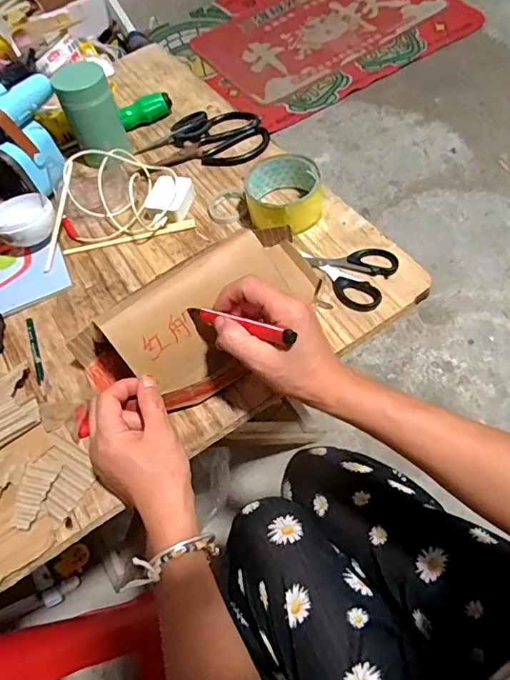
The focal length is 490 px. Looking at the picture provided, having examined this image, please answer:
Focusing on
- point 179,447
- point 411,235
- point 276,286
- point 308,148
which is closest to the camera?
point 179,447

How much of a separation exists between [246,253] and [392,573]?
1.159ft

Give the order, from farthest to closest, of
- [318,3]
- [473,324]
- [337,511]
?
[318,3] > [473,324] > [337,511]

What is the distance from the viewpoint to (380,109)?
1.582 m

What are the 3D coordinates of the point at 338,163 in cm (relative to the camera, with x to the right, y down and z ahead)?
(24.9, -52.3, 145.0)

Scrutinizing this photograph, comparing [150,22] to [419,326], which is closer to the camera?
[419,326]

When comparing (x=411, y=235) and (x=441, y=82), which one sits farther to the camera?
(x=441, y=82)

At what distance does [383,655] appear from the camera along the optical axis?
1.458ft

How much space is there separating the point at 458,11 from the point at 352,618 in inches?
86.55

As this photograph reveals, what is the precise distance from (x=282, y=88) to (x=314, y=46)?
11.88 inches

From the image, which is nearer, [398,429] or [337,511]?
[398,429]

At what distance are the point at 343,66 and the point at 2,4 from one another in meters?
1.141

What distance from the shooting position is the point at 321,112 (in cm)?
162.5

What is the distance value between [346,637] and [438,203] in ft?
3.830

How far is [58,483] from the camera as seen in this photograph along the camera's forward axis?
44.3 centimetres

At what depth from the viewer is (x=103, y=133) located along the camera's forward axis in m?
0.646

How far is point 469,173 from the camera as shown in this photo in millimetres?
1379

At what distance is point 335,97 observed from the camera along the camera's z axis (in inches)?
64.95

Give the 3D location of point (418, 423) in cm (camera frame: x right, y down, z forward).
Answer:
(12.0, 6.1, 35.9)

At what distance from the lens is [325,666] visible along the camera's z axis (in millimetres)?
435

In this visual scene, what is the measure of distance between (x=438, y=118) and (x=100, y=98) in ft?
4.116

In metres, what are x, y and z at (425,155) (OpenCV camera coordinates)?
(0.492, -0.534, 1.412)

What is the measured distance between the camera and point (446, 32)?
182.6 centimetres
